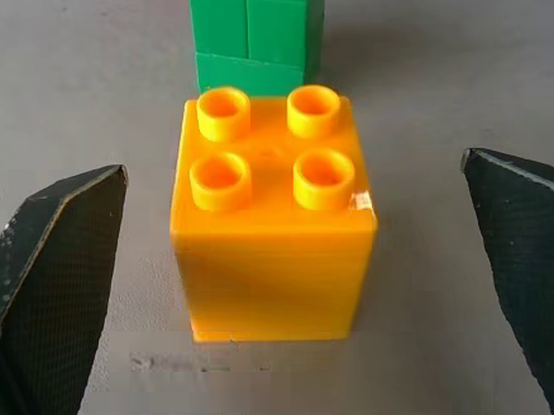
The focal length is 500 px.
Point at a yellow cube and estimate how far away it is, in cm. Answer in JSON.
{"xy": [273, 219], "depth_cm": 8.0}
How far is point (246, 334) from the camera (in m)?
0.099
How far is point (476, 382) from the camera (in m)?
0.090
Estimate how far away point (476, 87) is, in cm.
15.3
